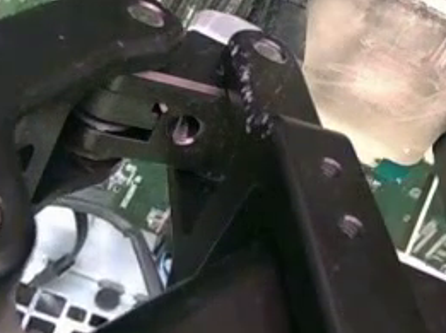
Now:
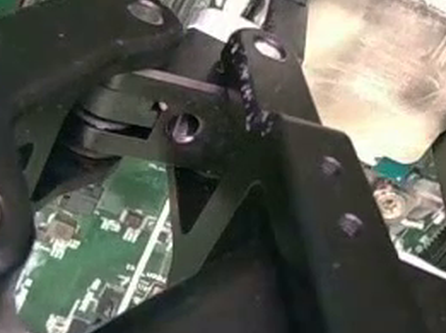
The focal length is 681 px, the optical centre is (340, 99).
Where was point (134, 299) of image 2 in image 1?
hidden
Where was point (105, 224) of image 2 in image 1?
hidden
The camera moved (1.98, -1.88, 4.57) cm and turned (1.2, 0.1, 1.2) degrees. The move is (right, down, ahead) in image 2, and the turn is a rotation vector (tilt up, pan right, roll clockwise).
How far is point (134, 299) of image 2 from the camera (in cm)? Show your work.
Same point in image 1: hidden, so can't triangulate
Depth: about 20.5 cm
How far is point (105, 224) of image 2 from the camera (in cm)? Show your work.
Same point in image 1: hidden, so can't triangulate
Depth: about 18.9 cm
